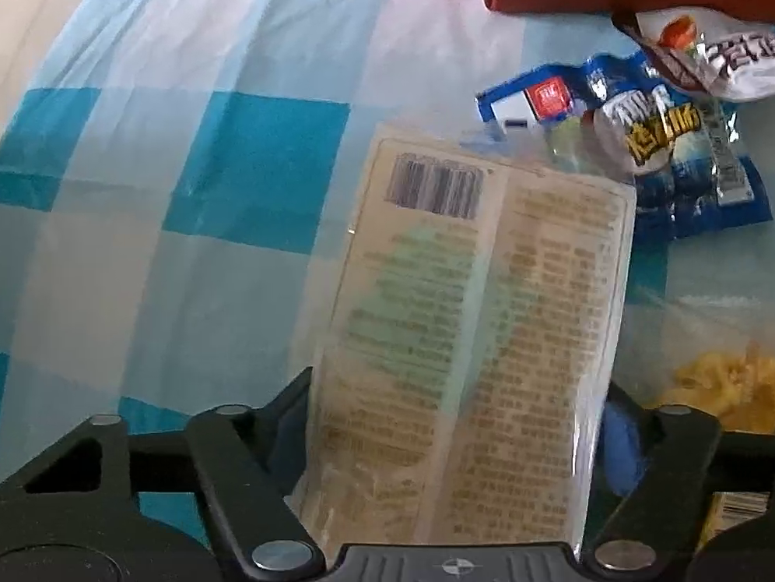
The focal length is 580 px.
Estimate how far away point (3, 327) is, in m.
0.166
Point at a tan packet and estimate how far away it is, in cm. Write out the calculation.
Location: (482, 315)
Opposite edges: (323, 334), (606, 388)
Apparent size = sqrt((606 - 323)^2 + (388 - 334)^2) = 288 px
True size: about 6.6 cm
Depth = focal length * true size / apparent size = 580 * 6.6 / 288 = 13.3 cm
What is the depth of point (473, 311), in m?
0.132
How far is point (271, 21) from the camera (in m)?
0.209
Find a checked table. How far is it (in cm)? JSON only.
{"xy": [272, 51], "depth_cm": 20.4}
